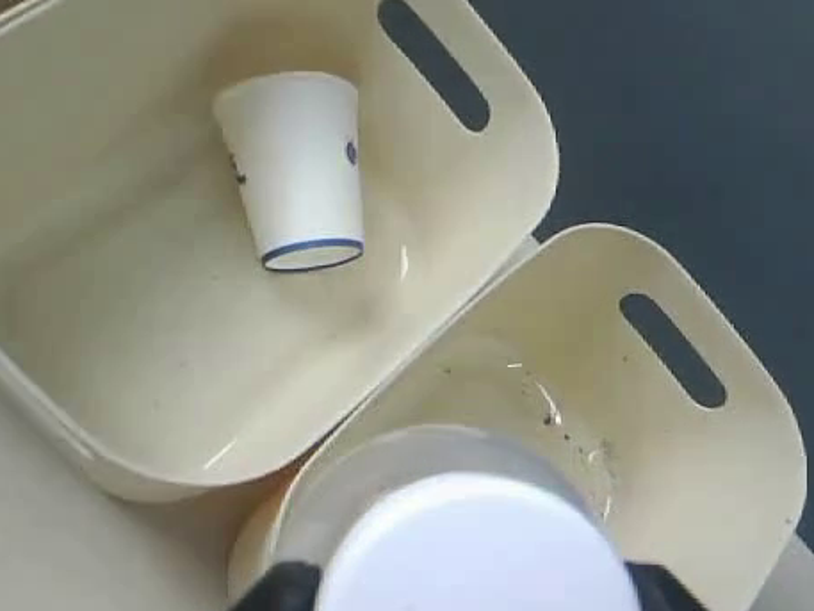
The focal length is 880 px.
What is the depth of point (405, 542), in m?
0.092
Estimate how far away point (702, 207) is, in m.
0.821
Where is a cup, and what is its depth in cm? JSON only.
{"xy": [293, 170], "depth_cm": 43.3}
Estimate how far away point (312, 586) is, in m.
0.101
